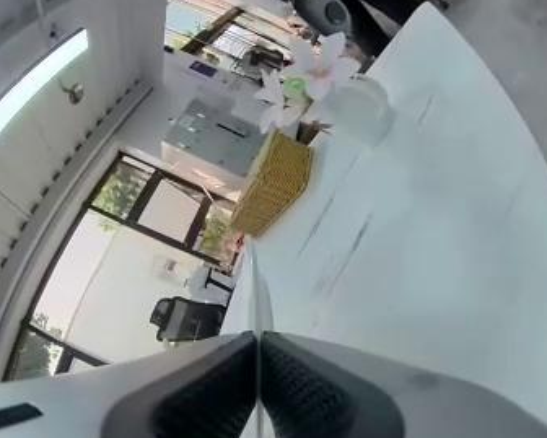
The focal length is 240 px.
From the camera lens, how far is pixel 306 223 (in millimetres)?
395

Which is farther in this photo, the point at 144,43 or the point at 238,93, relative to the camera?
the point at 238,93

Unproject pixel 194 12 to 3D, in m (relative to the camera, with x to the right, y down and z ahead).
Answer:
(-1.713, -4.608, 4.341)

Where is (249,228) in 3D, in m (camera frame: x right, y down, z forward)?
(-0.065, 0.027, 0.671)

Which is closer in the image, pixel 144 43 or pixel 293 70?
pixel 293 70

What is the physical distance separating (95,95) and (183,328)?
10.062ft

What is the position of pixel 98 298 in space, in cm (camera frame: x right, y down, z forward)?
(-217.3, 100.4, 258.2)

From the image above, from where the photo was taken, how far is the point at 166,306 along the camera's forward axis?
225.3 cm

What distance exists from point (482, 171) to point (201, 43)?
19.506 feet

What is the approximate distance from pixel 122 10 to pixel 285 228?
3.52 m

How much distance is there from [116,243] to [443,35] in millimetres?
3571

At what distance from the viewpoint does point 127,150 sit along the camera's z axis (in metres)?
3.22

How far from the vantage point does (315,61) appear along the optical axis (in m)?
0.20

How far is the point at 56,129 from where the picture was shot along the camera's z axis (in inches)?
83.99

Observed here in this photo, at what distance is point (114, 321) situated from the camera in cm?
257.0

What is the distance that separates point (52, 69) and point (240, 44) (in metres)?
4.23

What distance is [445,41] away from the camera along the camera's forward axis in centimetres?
20.4

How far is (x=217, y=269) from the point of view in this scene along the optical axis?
10.447ft

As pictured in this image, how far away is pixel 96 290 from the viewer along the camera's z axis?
261.0cm

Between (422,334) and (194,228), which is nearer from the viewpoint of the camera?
(422,334)

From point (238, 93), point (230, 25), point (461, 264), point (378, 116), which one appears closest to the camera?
point (461, 264)

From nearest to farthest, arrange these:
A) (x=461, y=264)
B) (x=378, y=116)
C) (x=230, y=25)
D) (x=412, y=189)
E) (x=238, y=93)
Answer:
(x=461, y=264)
(x=412, y=189)
(x=378, y=116)
(x=238, y=93)
(x=230, y=25)

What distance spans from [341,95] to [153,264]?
2786 mm
